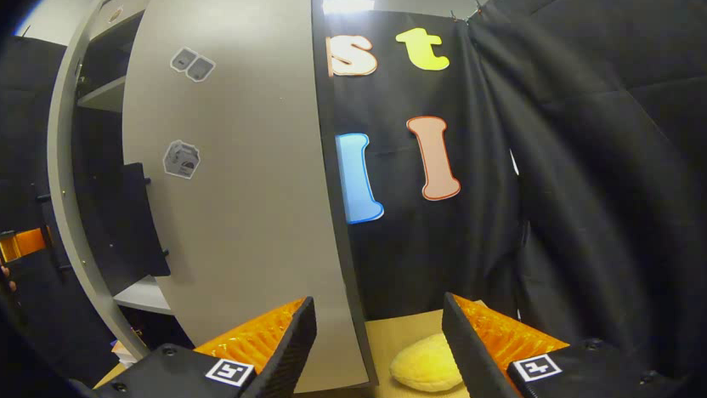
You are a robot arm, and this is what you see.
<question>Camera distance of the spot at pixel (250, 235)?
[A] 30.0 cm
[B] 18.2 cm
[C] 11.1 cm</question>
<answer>[A]</answer>
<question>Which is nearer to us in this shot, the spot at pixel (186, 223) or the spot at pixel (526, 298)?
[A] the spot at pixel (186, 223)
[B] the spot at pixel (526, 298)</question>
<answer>[A]</answer>
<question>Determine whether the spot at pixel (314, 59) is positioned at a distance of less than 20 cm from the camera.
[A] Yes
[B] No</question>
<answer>[B]</answer>
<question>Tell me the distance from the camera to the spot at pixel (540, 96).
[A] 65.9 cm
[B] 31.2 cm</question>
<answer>[A]</answer>
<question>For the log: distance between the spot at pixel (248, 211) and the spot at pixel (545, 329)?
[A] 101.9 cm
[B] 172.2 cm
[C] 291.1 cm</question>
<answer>[A]</answer>
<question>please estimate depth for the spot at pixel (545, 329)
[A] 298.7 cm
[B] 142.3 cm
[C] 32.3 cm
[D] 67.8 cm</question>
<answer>[D]</answer>
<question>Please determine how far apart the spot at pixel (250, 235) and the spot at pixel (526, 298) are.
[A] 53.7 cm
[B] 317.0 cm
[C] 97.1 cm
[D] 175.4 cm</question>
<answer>[C]</answer>
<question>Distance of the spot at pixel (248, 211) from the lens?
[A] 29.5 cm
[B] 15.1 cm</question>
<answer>[A]</answer>
